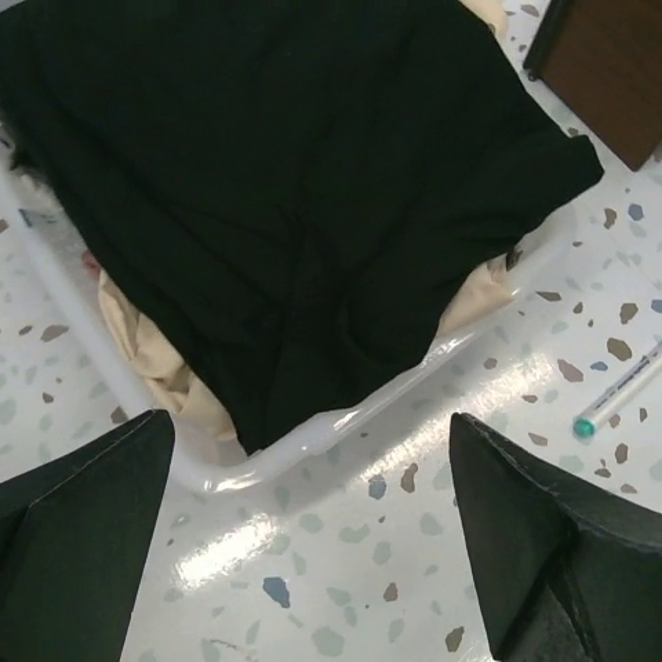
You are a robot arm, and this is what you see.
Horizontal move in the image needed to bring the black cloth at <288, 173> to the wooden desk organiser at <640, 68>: right.
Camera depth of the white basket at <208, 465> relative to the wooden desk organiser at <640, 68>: closer.
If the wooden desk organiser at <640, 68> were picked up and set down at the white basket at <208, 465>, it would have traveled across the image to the left.
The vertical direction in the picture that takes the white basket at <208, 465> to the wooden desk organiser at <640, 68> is up.
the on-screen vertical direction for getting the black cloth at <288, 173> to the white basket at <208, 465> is down
